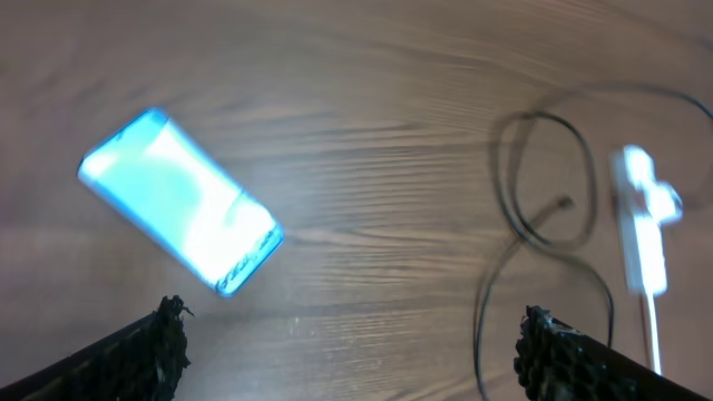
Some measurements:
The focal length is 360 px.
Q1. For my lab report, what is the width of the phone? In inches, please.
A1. Probably around 3.1 inches.

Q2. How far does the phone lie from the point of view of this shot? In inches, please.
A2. It's about 11.6 inches away.

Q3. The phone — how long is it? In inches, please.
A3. My estimate is 6.1 inches.

